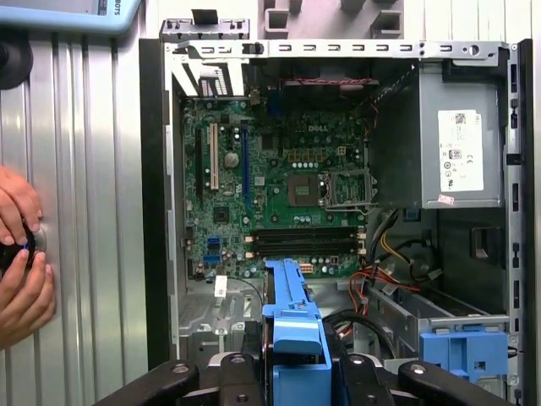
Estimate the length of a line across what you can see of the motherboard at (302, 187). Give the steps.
Actual size ~ 24.6 cm
Edges: (185, 189), (372, 187)
Size in the image = sqrt((372 - 185)**2 + (189 - 187)**2) = 187 px
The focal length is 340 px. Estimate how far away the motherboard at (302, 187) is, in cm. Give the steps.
Distance from the camera = focal length * actual size / size in the image = 340 * 24.6 / 187 = 44.7 cm
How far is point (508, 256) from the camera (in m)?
0.313
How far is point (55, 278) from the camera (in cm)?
45.9
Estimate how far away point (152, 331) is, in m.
0.293
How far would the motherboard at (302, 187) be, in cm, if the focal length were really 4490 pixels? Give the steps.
Distance from the camera = focal length * actual size / size in the image = 4490 * 24.6 / 187 = 590.7 cm
